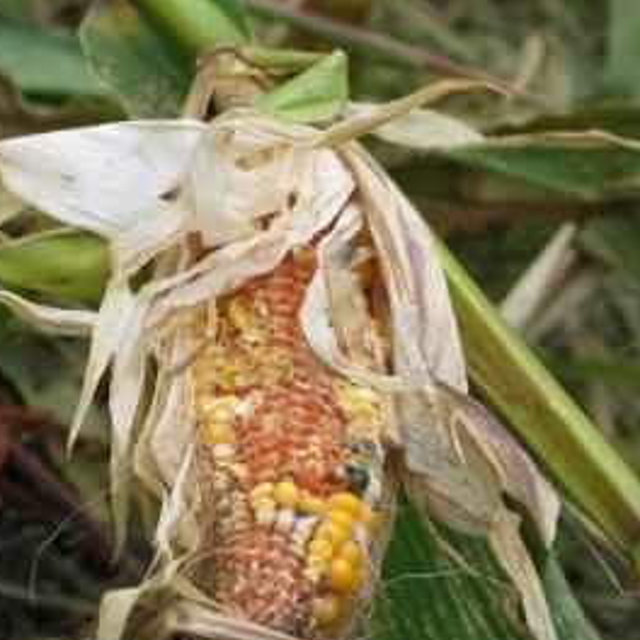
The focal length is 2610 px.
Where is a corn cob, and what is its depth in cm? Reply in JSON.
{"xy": [289, 461], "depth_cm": 75.0}
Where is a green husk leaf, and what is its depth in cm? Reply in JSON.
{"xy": [44, 263], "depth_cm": 80.9}
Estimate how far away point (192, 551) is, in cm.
74.8
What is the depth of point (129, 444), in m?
0.780
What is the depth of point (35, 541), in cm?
109.7
